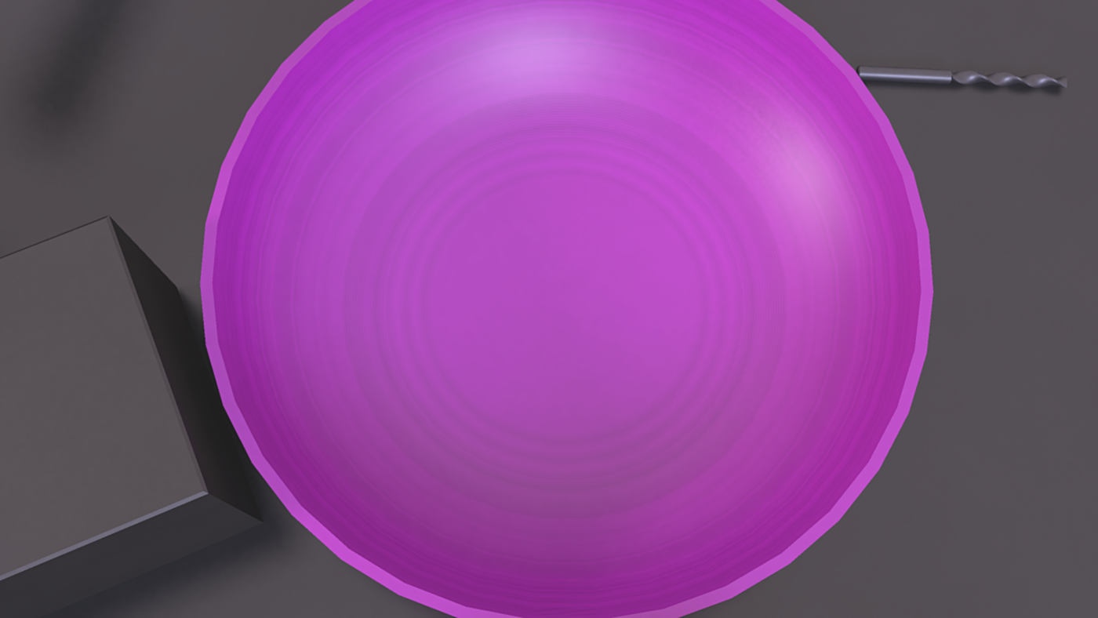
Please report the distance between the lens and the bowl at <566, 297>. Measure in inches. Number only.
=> 14.3
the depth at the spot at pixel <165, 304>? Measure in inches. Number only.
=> 13.2
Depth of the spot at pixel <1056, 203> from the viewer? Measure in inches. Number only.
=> 14.8
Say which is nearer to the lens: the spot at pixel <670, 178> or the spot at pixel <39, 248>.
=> spot at pixel <39, 248>
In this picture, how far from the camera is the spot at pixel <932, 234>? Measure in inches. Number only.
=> 14.7
